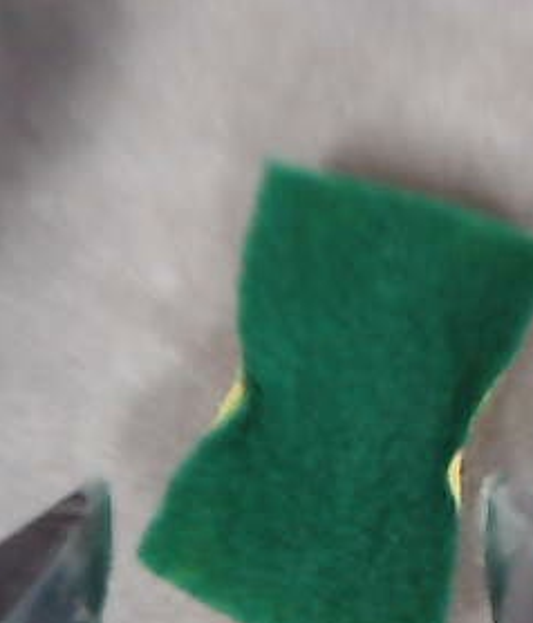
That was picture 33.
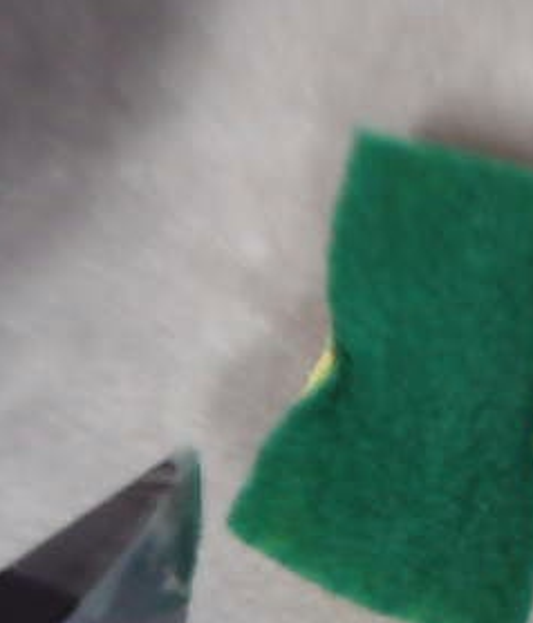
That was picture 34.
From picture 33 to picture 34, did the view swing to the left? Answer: Yes
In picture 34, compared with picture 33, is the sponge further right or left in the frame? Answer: Right
